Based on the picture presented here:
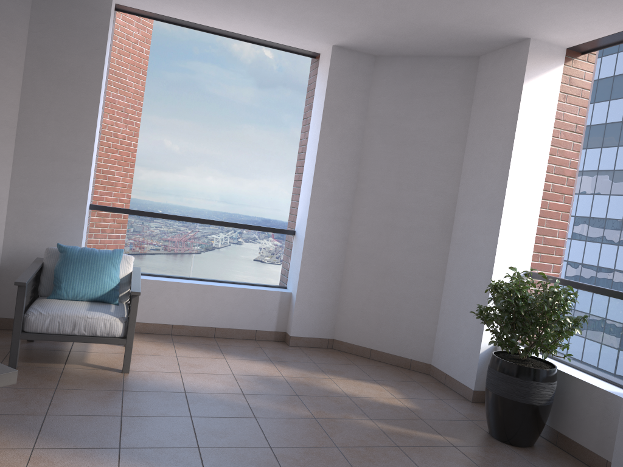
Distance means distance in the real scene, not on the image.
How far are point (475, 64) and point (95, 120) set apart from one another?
3328 mm

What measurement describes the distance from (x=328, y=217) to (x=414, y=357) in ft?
5.04

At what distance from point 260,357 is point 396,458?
6.14 ft

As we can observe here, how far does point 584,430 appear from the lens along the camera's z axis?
3.45m

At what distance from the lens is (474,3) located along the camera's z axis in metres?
3.69

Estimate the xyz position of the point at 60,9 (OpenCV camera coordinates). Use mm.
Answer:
(-2024, -1808, 4352)

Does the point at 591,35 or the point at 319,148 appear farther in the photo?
the point at 319,148

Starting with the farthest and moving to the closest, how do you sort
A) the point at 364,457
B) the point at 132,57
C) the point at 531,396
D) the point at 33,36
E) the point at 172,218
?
the point at 132,57 → the point at 172,218 → the point at 33,36 → the point at 531,396 → the point at 364,457

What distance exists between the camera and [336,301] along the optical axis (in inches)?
210

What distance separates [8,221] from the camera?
437cm

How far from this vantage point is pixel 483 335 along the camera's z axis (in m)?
4.29

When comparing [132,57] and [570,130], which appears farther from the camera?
[132,57]

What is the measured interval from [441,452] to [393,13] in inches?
122

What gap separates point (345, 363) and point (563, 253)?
211 centimetres

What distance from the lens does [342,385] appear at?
4280 mm

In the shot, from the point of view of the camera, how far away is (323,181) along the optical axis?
5178 millimetres

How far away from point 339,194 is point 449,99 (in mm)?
1343

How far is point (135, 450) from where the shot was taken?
2.76 metres

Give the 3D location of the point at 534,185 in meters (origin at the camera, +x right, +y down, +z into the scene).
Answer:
(1.78, -0.39, 4.31)

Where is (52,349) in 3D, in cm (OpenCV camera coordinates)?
(-198, 89, 412)

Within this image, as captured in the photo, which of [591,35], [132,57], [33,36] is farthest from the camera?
[132,57]

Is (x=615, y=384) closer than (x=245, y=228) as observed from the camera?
Yes

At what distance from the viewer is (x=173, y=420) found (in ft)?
10.4
